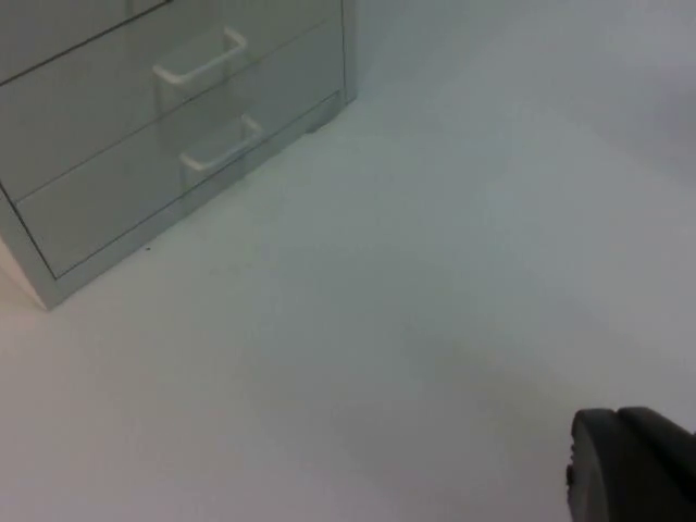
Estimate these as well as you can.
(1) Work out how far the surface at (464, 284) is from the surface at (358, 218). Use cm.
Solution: 10.9 centimeters.
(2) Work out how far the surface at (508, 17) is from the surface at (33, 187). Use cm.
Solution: 55.5 centimeters.
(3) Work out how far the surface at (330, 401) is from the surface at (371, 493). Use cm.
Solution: 6.7 centimeters.
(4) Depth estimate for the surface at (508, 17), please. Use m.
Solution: 0.761 meters.
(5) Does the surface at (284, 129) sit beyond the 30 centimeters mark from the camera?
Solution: Yes.
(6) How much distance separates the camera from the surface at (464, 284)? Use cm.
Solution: 50.8 centimeters.
